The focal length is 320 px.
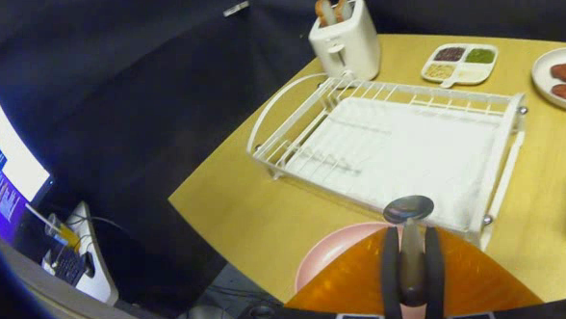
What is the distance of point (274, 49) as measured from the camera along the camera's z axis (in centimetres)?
109.0

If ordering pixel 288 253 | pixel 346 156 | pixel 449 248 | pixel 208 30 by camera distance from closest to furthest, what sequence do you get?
1. pixel 449 248
2. pixel 288 253
3. pixel 346 156
4. pixel 208 30

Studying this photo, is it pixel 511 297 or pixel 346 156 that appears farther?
pixel 346 156

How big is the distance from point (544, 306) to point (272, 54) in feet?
3.792

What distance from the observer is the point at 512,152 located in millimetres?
370

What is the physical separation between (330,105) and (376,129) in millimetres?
155

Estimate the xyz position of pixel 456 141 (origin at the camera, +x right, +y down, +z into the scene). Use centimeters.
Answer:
(26.9, -2.8, 43.9)

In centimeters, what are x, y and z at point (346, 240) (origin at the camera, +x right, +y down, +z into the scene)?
(7.4, 12.3, 40.1)

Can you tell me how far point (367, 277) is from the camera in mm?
104

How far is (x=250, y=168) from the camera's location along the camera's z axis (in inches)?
26.31

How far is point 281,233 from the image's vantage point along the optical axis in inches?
20.06

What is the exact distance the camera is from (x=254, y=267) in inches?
19.22

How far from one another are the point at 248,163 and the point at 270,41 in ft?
2.021

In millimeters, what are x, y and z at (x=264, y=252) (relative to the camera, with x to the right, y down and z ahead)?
(-42, 170, 501)

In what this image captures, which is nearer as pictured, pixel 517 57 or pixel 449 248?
pixel 449 248

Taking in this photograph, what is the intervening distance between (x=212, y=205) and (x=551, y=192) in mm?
601

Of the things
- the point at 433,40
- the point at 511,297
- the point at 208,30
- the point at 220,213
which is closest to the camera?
the point at 511,297

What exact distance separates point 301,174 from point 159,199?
2.407ft

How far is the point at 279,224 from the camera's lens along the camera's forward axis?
52.6 cm

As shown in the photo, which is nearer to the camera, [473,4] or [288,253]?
[288,253]

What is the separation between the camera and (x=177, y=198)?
2.389 feet

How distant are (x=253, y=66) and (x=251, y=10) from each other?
22.9cm

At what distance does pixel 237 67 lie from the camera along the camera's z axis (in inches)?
42.86
